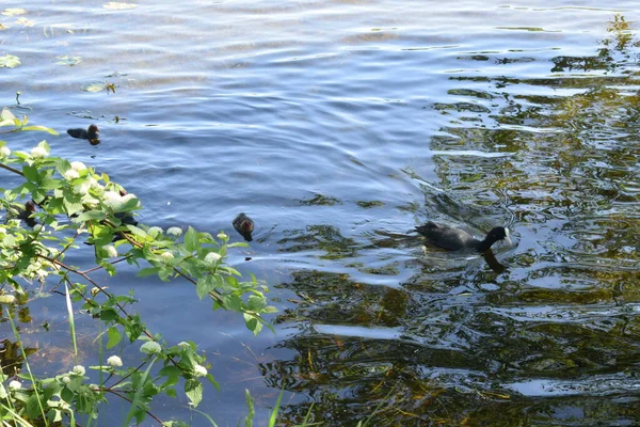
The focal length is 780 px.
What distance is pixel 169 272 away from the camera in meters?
3.57

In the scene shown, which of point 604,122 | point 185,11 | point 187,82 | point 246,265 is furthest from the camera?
point 185,11

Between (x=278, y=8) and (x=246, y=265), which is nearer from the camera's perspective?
(x=246, y=265)

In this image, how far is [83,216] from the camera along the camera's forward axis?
11.7 feet

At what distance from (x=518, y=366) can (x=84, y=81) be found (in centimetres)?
932

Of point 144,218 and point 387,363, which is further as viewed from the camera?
point 144,218

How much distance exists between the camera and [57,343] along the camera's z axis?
6117 millimetres

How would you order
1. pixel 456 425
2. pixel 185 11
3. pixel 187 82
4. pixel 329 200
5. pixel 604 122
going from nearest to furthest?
1. pixel 456 425
2. pixel 329 200
3. pixel 604 122
4. pixel 187 82
5. pixel 185 11

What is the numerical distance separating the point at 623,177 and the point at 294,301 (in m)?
4.67

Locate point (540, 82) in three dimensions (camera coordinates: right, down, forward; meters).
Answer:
(3.56, -2.11, 12.65)

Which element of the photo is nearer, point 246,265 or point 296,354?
point 296,354

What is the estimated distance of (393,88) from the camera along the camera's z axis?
12.7m

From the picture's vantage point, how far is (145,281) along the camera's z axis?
23.6ft

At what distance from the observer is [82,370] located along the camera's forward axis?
3.95 m

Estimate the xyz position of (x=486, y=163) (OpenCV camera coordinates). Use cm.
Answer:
(208, -62, 974)

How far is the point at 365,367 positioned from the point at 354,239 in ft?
7.75

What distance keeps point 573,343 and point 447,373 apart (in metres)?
1.14

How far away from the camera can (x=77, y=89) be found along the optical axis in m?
12.5

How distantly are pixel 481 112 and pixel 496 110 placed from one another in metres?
0.24

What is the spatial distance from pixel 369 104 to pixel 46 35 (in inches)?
269

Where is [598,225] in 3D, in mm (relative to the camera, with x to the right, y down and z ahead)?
(2898, 127, 8141)

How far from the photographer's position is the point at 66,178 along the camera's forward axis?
140 inches

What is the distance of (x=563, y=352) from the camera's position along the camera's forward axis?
239 inches
